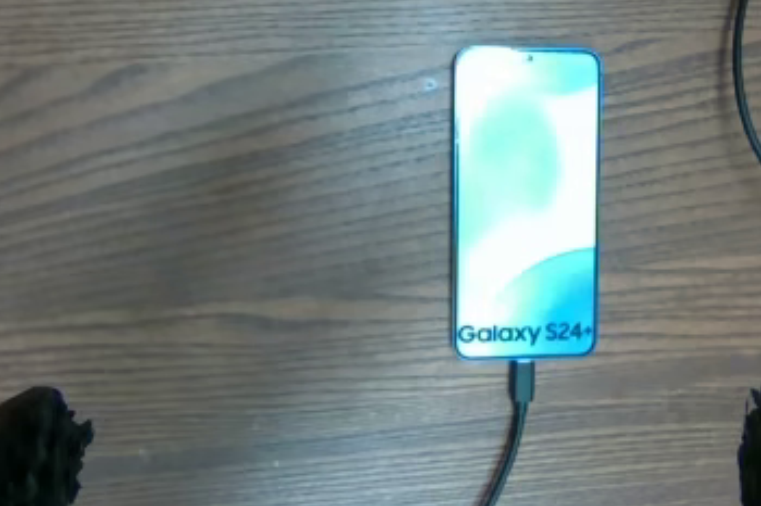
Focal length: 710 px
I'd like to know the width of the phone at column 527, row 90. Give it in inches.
2.9
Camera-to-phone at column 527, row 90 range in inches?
14.0
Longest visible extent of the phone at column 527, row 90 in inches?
6.2
